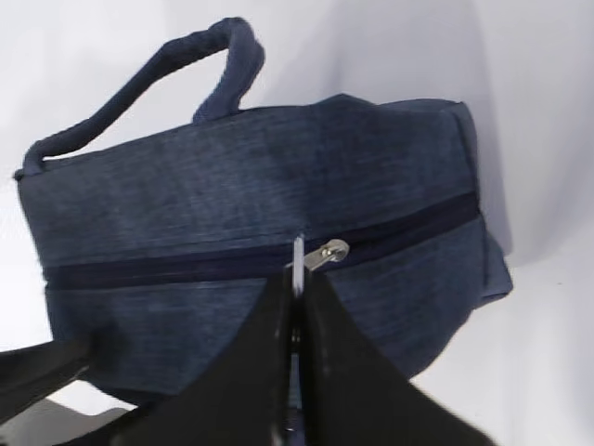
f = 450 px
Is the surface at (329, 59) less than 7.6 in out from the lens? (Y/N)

N.

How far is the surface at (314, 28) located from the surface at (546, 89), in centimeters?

I'd say 17.7 cm.

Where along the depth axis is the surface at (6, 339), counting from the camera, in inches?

It's roughly 23.2 in from the lens.

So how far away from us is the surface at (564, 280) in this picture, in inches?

11.8 in.

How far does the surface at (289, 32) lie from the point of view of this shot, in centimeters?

Approximately 37.9 cm.

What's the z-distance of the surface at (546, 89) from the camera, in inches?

Looks like 11.7 in.

